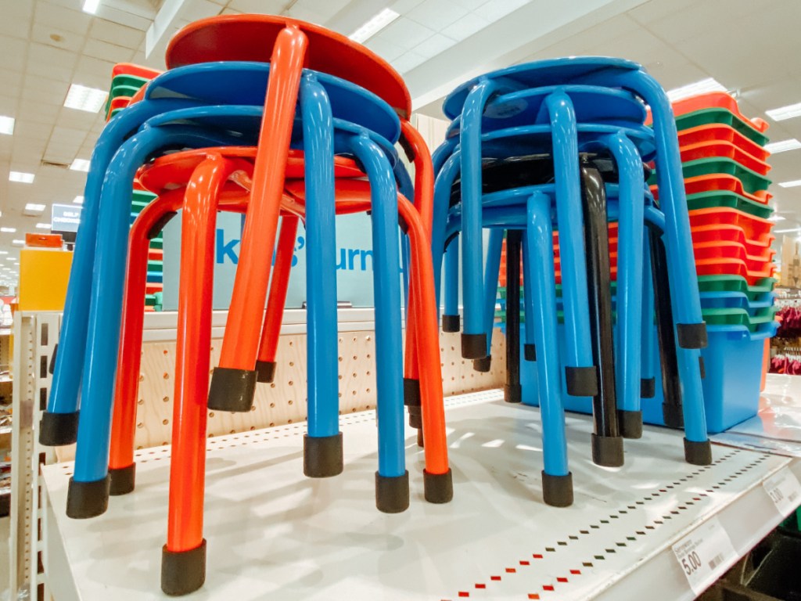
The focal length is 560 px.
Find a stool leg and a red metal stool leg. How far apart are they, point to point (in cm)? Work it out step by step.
Stool leg: pixel (323, 284), depth ≈ 37.7 cm
Red metal stool leg: pixel (260, 228), depth ≈ 35.9 cm
Offset in the image plane ≈ 5.2 cm
Depth offset = 37.7 - 35.9 = 1.8 cm
Distance = √(offset in the image plane² + depth offset²) = √(5.2² + 1.8²) = 5.5 cm
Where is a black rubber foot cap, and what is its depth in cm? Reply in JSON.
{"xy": [231, 390], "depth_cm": 33.9}
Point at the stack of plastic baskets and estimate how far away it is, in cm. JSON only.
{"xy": [718, 259], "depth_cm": 67.7}
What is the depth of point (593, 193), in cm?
50.9
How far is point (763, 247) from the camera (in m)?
0.765
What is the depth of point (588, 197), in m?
0.509
